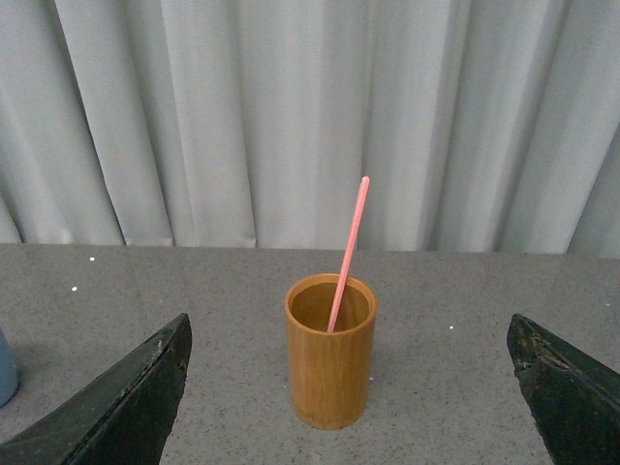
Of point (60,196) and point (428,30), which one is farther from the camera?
point (60,196)
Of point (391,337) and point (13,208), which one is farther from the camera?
point (13,208)
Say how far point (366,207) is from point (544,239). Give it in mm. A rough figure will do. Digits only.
309
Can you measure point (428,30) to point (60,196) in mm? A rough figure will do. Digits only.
598
